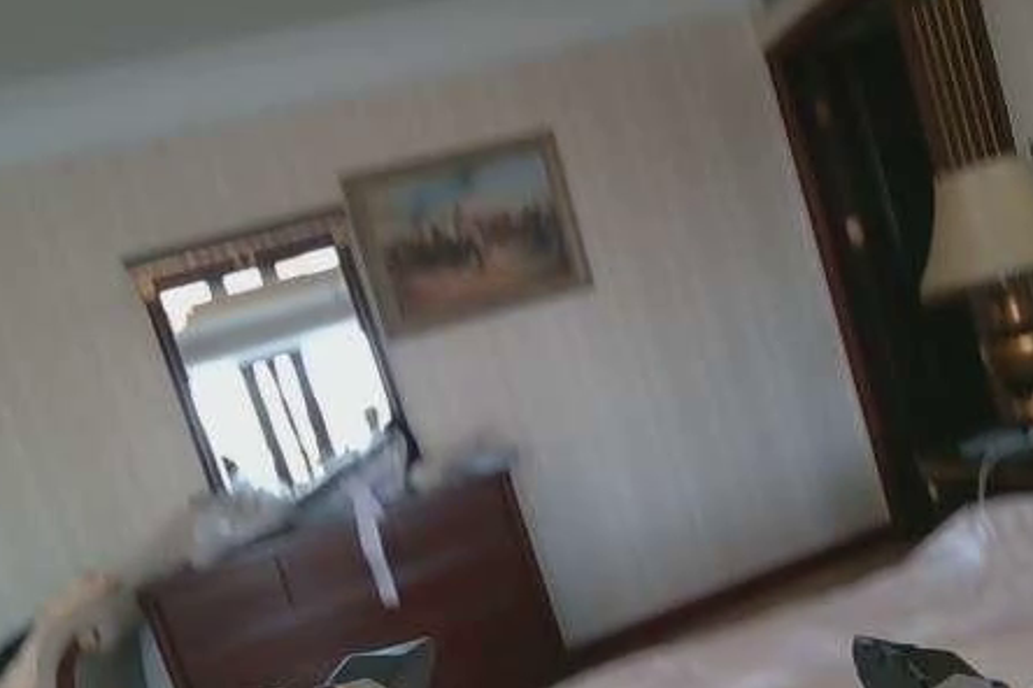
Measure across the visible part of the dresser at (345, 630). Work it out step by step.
Actual size ~ 116.0 cm
Edge pixels: (172, 682), (540, 572)
Apparent size = sqrt((540 - 172)**2 + (682 - 572)**2) = 384 px
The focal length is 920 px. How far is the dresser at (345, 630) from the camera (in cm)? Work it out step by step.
Depth = focal length * actual size / apparent size = 920 * 116.0 / 384 = 277.9 cm
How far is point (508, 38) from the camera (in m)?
3.458
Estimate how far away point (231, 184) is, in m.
3.204
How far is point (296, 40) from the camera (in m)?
3.210
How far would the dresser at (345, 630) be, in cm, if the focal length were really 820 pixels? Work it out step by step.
Depth = focal length * actual size / apparent size = 820 * 116.0 / 384 = 247.7 cm
